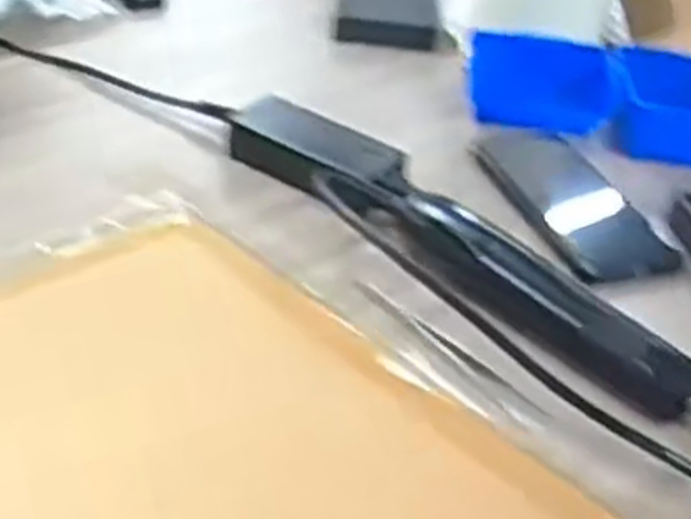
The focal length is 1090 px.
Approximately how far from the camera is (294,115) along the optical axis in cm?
74.7

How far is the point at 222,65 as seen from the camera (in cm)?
92.9

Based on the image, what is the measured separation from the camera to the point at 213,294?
0.597 metres

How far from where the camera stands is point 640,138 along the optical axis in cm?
82.5

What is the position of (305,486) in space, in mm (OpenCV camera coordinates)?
(-19, 107, 513)

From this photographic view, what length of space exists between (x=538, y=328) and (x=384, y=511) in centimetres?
15.1

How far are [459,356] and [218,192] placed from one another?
21.8cm

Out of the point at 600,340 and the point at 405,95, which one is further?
the point at 405,95

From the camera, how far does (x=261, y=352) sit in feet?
1.864

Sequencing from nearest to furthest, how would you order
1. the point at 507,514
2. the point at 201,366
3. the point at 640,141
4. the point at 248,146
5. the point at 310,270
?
the point at 507,514 → the point at 201,366 → the point at 310,270 → the point at 248,146 → the point at 640,141

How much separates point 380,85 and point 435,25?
0.312 feet

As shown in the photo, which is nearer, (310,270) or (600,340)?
(600,340)

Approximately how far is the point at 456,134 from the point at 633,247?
17.5 centimetres

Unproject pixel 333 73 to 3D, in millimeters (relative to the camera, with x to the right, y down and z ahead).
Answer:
(-10, -157, 913)

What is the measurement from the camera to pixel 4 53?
846 mm

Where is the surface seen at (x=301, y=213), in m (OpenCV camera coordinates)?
(-0.028, -0.029, 0.695)

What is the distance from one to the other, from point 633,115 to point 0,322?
0.494m

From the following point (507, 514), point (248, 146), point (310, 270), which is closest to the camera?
point (507, 514)

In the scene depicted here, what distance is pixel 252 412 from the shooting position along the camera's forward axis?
54.1 cm

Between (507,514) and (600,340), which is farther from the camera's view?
(600,340)

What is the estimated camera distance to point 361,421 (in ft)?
1.762

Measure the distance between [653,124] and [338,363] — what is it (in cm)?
38.3

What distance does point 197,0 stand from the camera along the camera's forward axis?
1.016m
